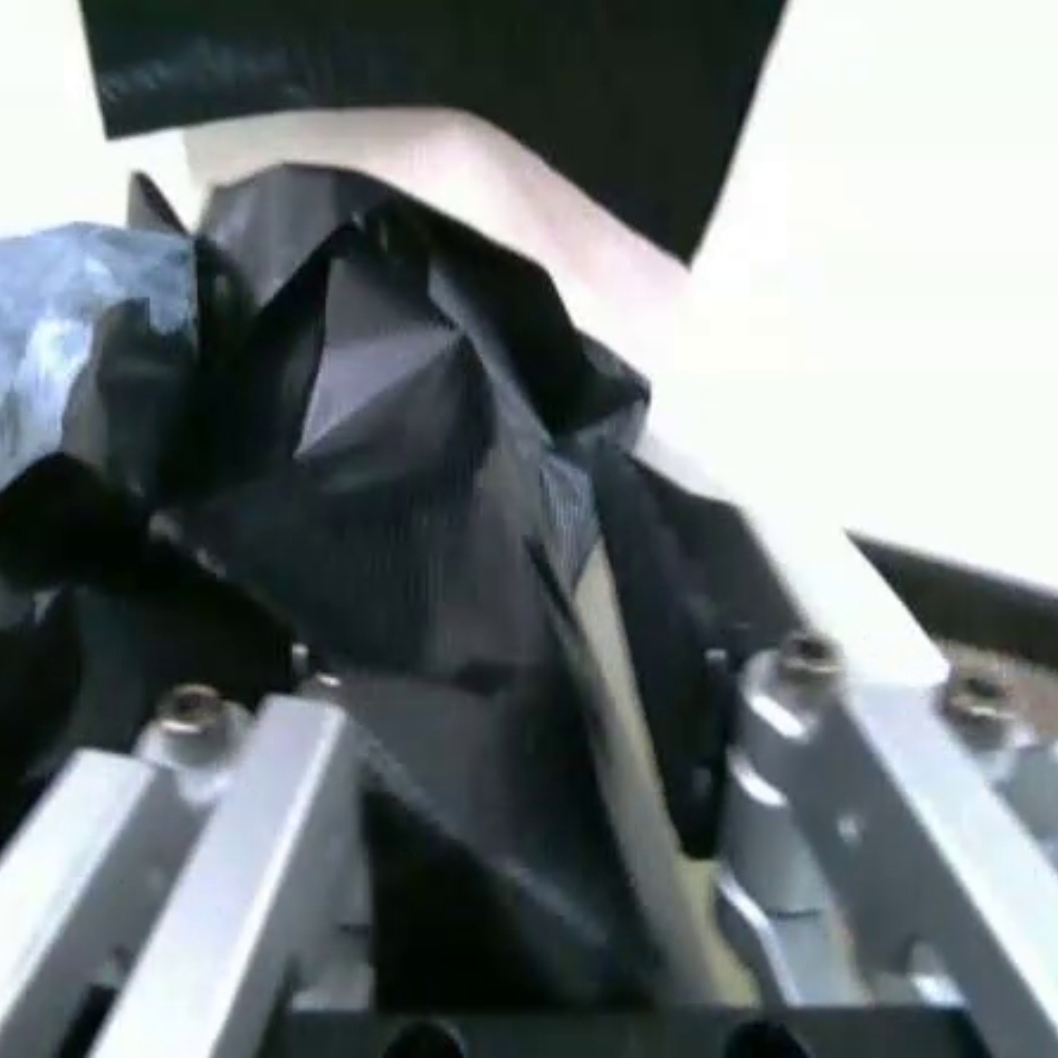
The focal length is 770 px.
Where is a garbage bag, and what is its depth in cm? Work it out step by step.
Location: (605, 41)
Edges: (98, 87), (752, 87)
Apparent size = 752 - 98 = 654 px
Real size ≈ 28.7 cm
Depth = focal length × real size / apparent size = 770 × 28.7 / 654 = 33.8 cm
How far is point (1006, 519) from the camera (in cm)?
44.8
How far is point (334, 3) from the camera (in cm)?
34.1
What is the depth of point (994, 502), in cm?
44.4
